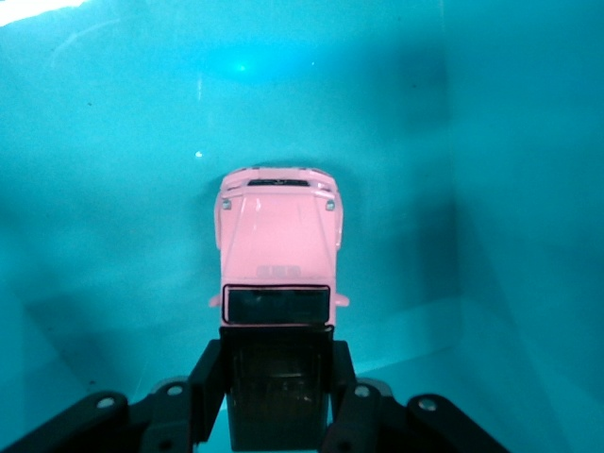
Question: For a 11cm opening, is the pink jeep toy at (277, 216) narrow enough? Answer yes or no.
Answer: Yes.

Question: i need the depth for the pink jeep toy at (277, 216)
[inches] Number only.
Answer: 5.8

